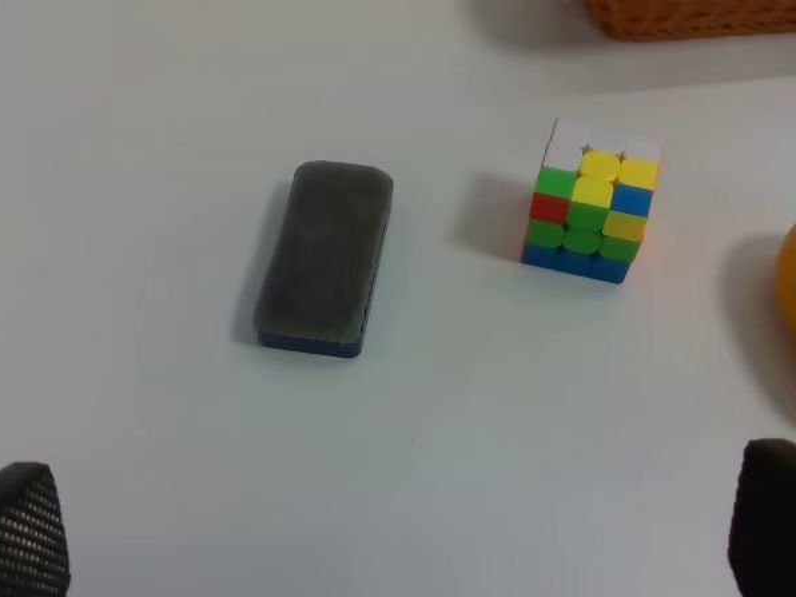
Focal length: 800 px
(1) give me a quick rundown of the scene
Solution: A pale, smooth surface with a dark rounded block left of center and a scrambled puzzle cube to its upper right. A yellow-orange object is cut off at the right edge, and part of a brown woven item shows at the top right. Black gripper fingers are visible in the bottom corners.
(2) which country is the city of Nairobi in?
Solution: Kenya
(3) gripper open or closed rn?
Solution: It's open, with the two fingers wide apart.
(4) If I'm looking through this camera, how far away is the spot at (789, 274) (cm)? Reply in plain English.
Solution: Looks like 29.9 cm.
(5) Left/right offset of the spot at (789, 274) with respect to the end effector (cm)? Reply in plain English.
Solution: Roughly 15.2 cm to the right for the spot at (789, 274).
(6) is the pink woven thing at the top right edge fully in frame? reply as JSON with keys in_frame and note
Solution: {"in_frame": false, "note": "the woven item is brown, not pink, and it's cut off by the top edge"}
